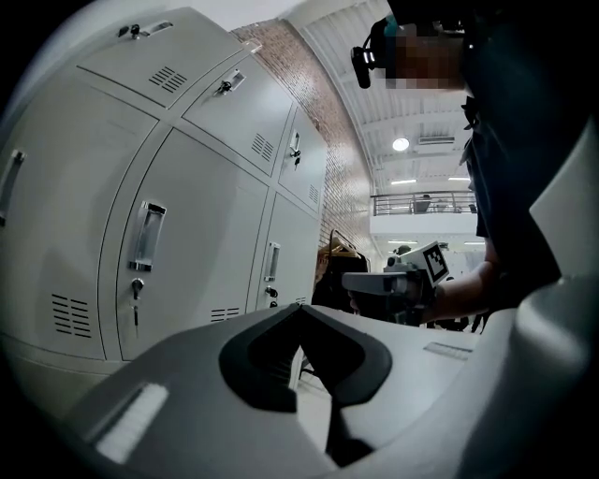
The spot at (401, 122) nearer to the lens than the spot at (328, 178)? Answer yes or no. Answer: no
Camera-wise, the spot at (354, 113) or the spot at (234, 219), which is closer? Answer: spot at (234, 219)
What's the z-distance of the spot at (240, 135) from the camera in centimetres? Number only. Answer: 28.8
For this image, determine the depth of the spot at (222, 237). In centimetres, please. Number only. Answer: 27.0
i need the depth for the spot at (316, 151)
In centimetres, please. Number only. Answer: 62.8
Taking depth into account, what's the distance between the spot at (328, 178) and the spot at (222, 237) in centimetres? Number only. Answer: 182.9
